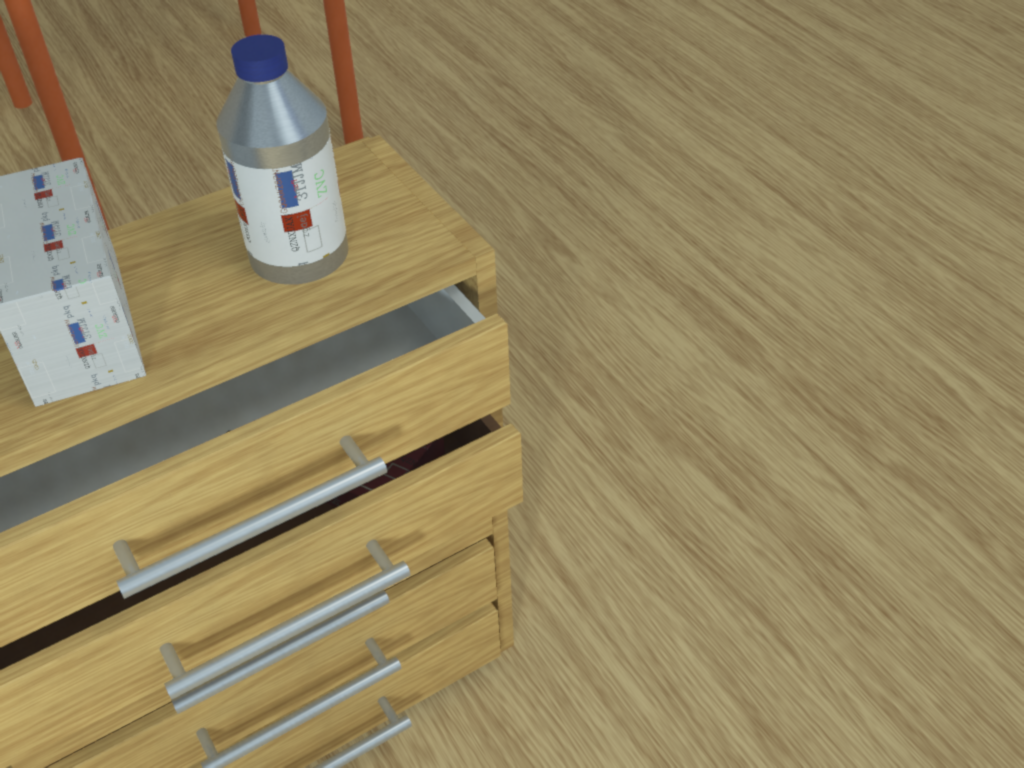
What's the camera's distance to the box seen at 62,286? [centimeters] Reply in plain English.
Its depth is about 62.2 centimetres.
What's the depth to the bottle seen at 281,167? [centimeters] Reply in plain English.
The camera is 67.5 centimetres from the bottle seen at 281,167.
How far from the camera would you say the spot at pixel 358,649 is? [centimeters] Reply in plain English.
I'd say 93.1 centimetres.
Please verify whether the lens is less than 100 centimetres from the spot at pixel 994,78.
No
